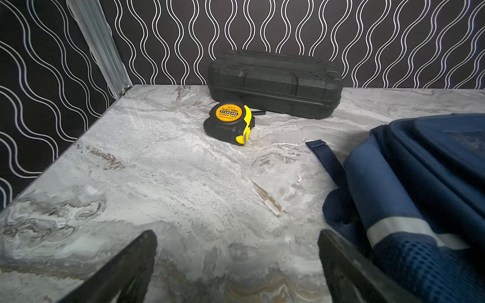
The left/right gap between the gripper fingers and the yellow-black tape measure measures 16mm left.
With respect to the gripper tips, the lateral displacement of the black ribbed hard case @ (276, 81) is 63mm right.
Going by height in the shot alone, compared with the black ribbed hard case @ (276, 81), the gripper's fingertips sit lower.
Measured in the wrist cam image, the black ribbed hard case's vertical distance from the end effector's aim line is 49mm up.
